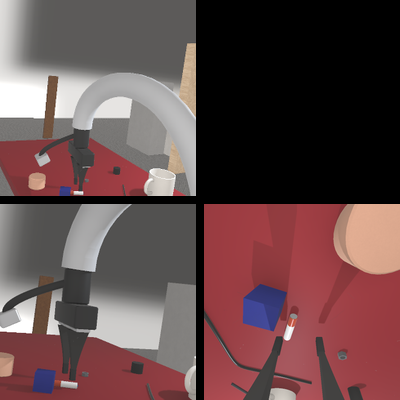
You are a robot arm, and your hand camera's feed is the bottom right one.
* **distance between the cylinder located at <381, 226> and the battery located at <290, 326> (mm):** 122
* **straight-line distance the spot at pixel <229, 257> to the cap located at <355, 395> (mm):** 342
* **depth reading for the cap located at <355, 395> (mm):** 226
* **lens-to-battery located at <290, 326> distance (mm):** 128
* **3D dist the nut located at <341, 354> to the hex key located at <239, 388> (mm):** 305
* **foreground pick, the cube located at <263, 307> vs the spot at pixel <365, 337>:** cube located at <263, 307>
